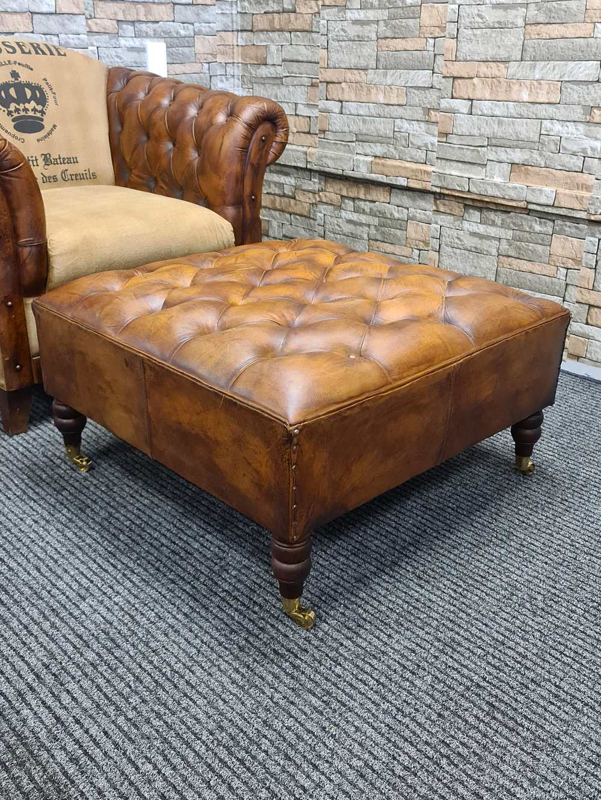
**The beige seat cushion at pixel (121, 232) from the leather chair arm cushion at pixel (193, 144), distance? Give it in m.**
~0.48 meters

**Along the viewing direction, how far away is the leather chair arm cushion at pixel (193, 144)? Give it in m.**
~3.32 meters

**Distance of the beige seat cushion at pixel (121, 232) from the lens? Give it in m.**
~2.99 meters

